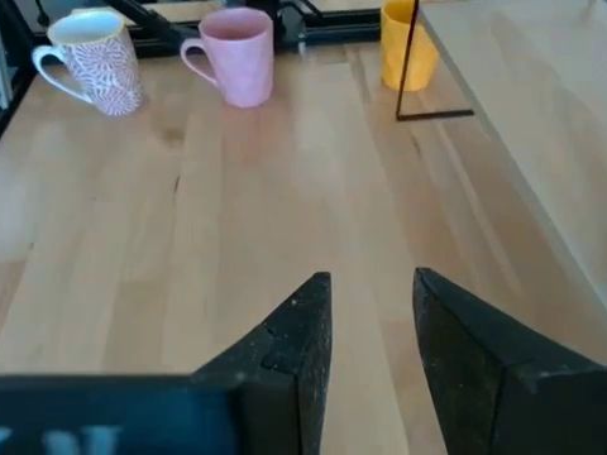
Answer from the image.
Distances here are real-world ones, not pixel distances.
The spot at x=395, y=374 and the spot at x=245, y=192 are 25 centimeters apart.
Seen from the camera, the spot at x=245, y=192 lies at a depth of 46 centimeters.
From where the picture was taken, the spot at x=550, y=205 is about 24 centimeters away.
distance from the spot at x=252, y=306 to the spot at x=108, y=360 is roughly 13 centimeters
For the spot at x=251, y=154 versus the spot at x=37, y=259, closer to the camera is the spot at x=37, y=259.
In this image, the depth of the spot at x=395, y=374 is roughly 33 centimeters.
